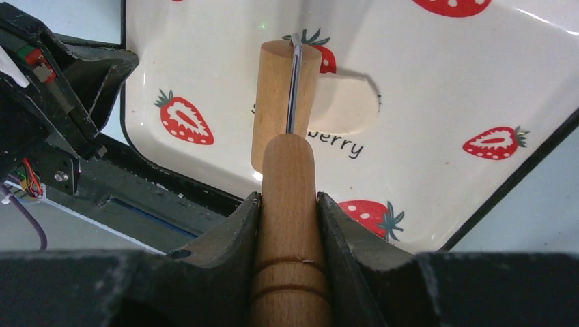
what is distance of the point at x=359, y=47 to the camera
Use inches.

Roughly 8.9 inches from the viewpoint.

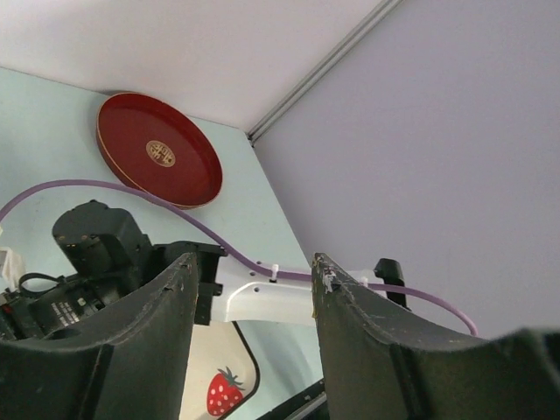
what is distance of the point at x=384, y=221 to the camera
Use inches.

Roughly 37.5 inches from the viewpoint.

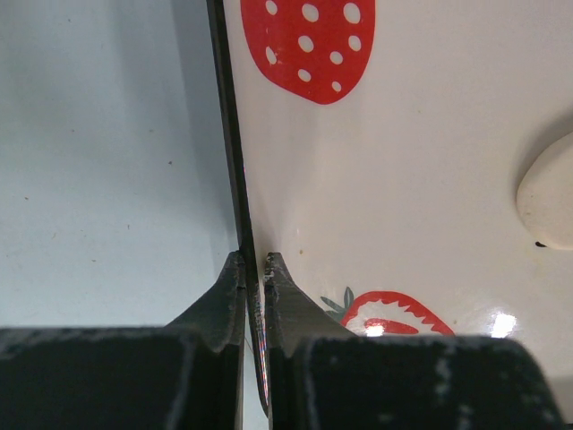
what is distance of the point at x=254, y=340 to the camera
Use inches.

Roughly 6.4 inches from the viewpoint.

